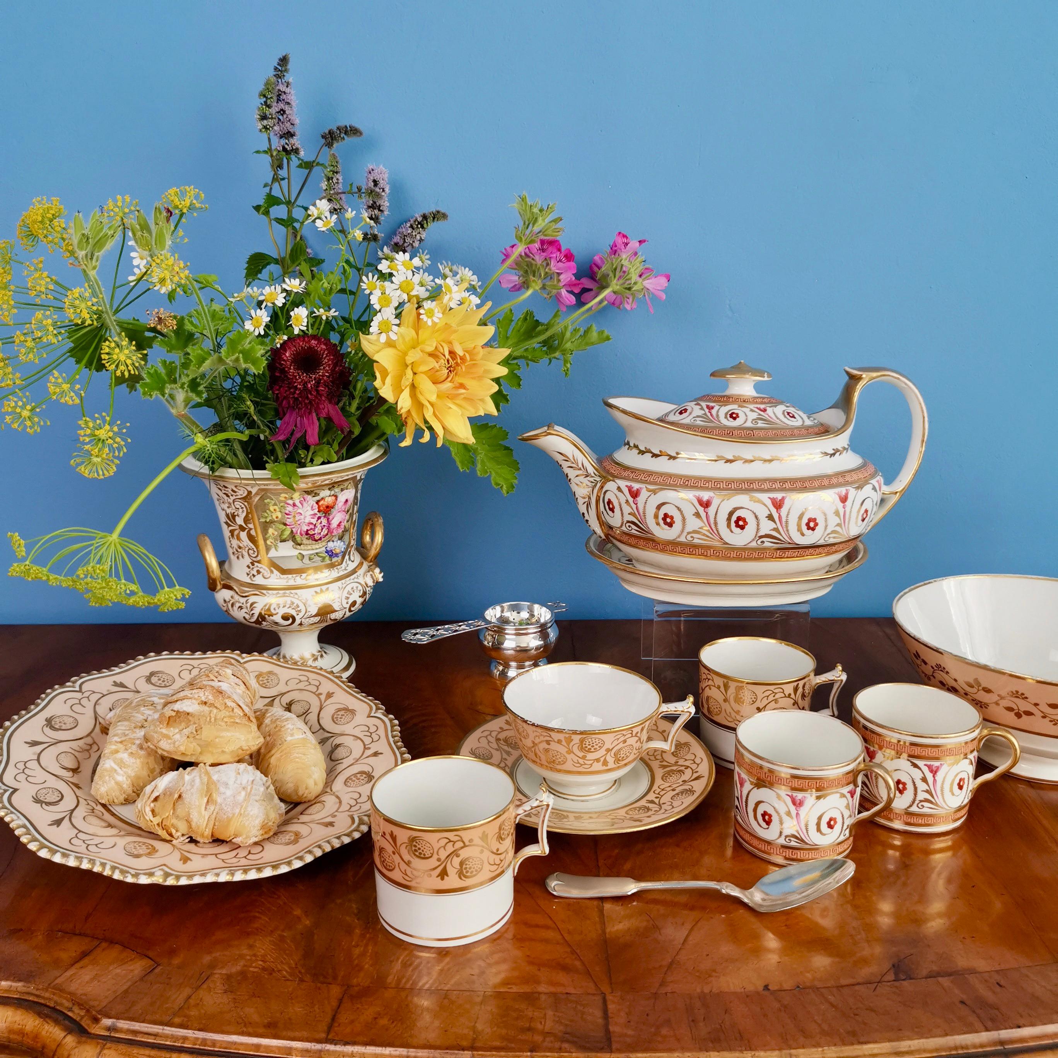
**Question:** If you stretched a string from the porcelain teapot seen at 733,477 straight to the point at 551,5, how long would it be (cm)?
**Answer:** about 36.8 centimetres

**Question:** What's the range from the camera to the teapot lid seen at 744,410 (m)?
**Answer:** about 0.831 metres

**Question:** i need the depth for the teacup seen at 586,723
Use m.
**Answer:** about 0.786 metres

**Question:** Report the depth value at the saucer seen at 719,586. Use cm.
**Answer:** about 83.4 centimetres

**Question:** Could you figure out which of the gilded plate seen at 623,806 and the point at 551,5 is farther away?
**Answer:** the point at 551,5

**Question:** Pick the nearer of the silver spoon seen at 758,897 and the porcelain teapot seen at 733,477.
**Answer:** the silver spoon

